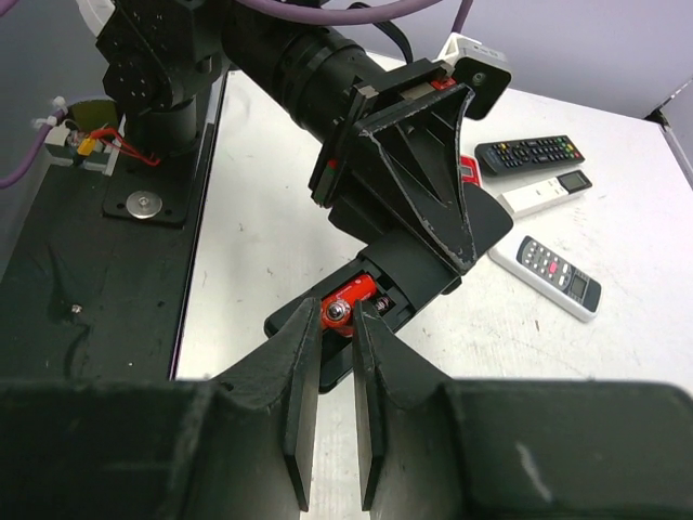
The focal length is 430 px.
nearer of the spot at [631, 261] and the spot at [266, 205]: The spot at [266, 205].
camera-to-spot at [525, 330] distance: 43.5 cm.
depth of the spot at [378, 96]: 21.4 cm.
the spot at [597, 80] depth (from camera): 72.2 cm.
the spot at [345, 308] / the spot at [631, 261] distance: 51.3 cm.
